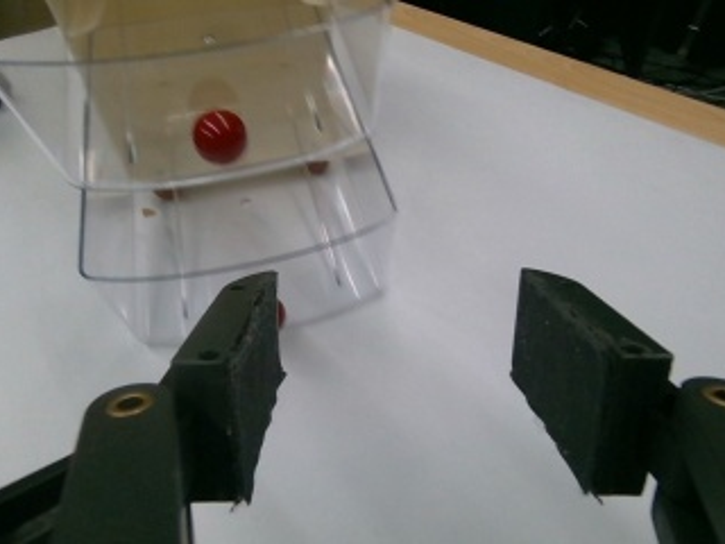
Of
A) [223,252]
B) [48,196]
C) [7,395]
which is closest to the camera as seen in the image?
[7,395]

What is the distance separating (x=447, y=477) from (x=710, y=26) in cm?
231.7

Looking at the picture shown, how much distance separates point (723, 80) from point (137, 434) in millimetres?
2354

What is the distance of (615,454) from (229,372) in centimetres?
5.8

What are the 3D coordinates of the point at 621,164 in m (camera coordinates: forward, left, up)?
(0.320, -0.168, 0.070)

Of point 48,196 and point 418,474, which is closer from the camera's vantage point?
point 418,474

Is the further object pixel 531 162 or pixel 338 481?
pixel 531 162

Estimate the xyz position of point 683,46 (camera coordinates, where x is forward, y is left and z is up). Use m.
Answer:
(1.941, -1.266, 0.891)

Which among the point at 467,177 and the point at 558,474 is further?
the point at 467,177

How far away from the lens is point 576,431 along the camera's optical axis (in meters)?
0.08

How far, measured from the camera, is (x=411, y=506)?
6.94 inches

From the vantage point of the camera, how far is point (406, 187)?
30.6cm

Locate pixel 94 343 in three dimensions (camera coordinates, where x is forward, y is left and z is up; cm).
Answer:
(22.9, 12.6, -3.3)

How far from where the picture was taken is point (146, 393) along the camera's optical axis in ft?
0.22

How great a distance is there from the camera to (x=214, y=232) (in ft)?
0.91

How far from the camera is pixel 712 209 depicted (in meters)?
0.29

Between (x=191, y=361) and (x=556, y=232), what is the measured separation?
0.810 feet

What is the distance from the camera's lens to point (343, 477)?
7.24 inches

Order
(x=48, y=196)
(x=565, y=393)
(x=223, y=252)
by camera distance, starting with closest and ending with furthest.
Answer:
(x=565, y=393), (x=223, y=252), (x=48, y=196)

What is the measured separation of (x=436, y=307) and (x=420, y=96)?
21.4cm

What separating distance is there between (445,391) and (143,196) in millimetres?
215

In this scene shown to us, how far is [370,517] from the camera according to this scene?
0.17 m

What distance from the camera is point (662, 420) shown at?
0.227 ft
